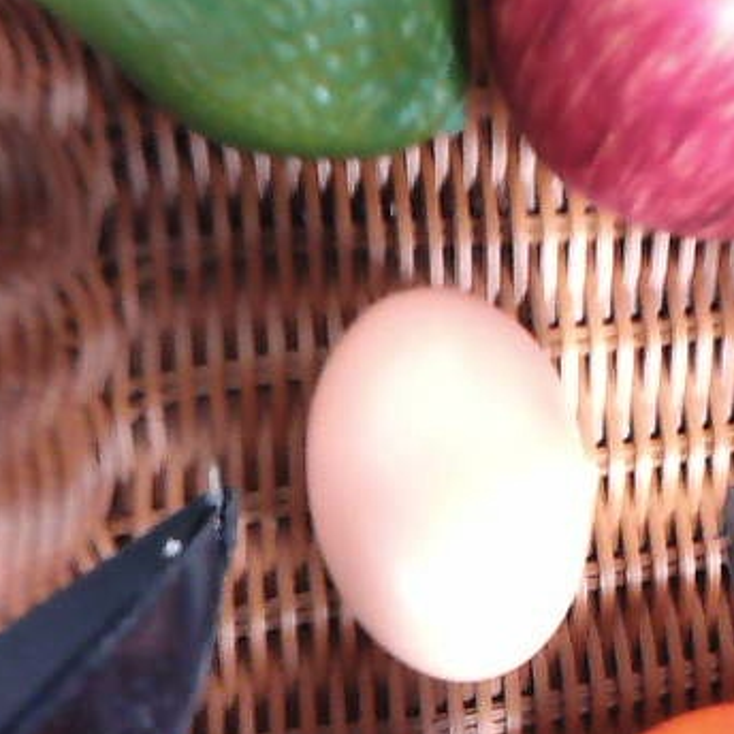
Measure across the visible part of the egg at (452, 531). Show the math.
Actual size ≈ 5.9 cm
Edge pixels: (452, 291), (452, 681)
Apparent size = 681 - 291 = 390 px
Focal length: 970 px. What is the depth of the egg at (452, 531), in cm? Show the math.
Depth = focal length · actual size / apparent size = 970 · 5.9 / 390 = 14.7 cm
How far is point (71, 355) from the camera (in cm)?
15.7
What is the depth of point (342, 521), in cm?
14.5
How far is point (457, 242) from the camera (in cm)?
17.5
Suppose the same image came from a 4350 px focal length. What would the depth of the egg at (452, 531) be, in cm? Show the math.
Depth = focal length · actual size / apparent size = 4350 · 5.9 / 390 = 65.8 cm
